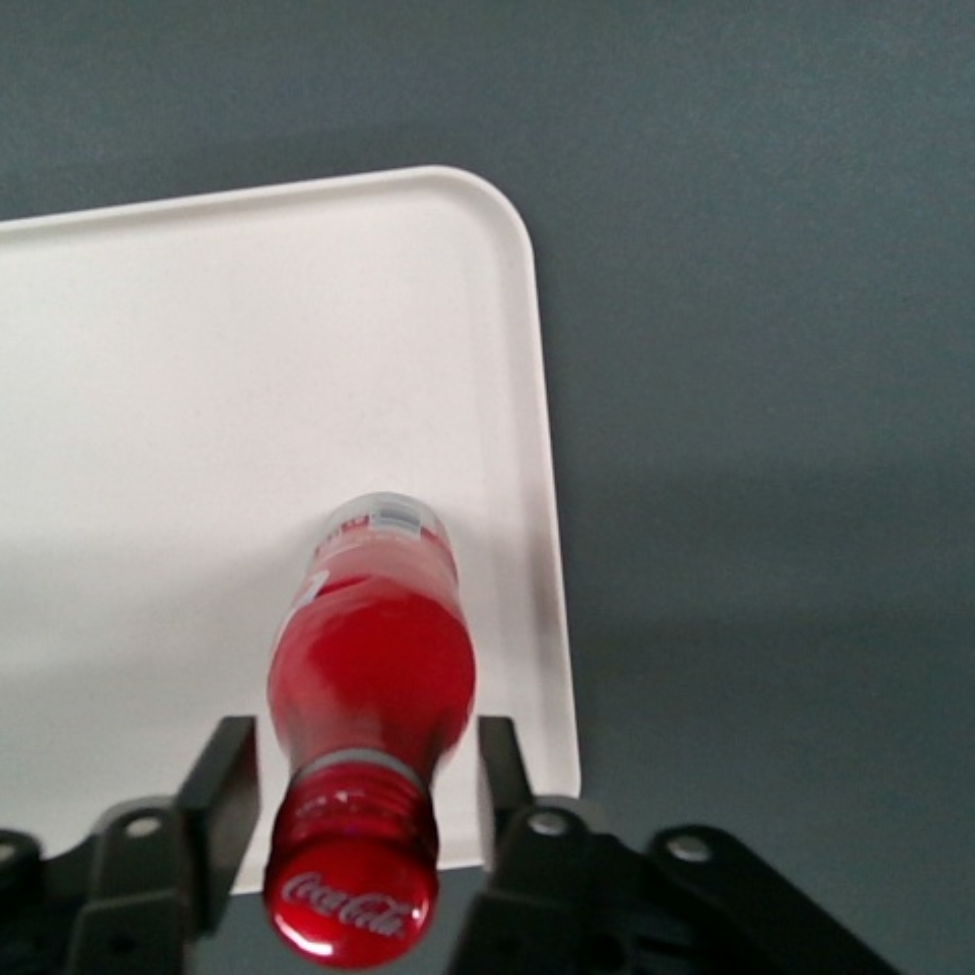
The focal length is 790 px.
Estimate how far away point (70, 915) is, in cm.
9.2
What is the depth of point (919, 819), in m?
0.329
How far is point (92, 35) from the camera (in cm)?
26.5
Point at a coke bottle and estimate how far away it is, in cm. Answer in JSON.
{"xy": [372, 661], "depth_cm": 16.3}
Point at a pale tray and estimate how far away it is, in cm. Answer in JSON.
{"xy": [51, 407], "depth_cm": 28.6}
